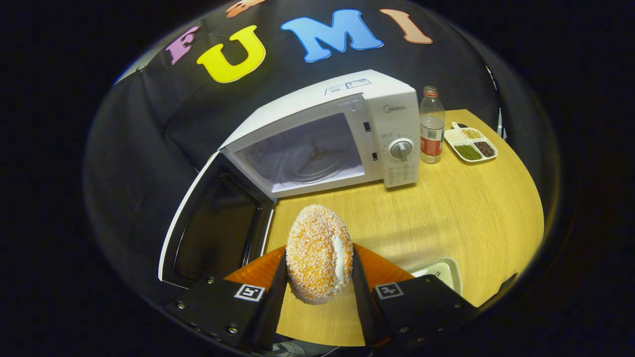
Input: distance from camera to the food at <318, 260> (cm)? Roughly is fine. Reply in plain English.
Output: Maybe 10 centimeters.
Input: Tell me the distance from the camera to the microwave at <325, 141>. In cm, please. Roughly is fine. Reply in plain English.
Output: Roughly 53 centimeters.
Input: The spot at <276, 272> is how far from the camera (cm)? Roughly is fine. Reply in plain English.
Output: Close to 9 centimeters.
